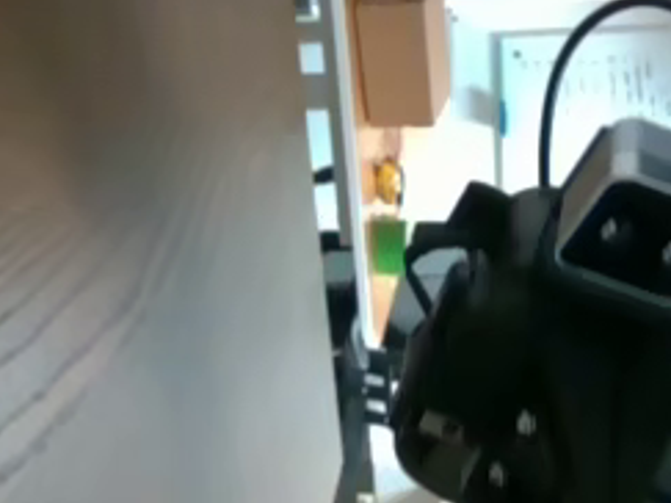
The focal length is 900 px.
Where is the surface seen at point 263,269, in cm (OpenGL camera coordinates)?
(-5.9, -1.5, -77.3)

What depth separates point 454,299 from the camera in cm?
26.7

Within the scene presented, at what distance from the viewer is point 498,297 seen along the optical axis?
262 millimetres

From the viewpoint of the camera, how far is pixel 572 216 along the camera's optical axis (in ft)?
0.80

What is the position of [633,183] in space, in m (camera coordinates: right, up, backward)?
(0.075, 0.017, -0.220)

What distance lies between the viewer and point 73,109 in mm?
433

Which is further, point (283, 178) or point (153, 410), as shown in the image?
point (283, 178)

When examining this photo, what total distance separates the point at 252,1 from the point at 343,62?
0.48 metres

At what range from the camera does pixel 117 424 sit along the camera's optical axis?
0.47 meters

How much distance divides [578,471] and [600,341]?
1.70 inches

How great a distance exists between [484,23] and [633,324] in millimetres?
2804

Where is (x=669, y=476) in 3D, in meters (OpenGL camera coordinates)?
(0.105, -0.071, -0.272)

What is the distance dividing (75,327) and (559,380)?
0.853 feet

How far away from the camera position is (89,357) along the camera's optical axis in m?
0.44

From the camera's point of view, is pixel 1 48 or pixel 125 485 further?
pixel 125 485

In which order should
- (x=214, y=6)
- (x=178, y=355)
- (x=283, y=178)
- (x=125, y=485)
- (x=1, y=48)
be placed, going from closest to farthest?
(x=1, y=48), (x=125, y=485), (x=178, y=355), (x=214, y=6), (x=283, y=178)

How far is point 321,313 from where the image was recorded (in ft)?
3.34

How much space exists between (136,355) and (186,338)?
0.270ft

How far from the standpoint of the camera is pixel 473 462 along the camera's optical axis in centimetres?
27.2

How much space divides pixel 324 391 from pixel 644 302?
0.79 meters

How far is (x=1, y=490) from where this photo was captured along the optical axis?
0.36 m

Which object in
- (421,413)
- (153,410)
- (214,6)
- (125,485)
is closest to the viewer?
(421,413)

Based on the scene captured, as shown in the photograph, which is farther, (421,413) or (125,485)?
(125,485)
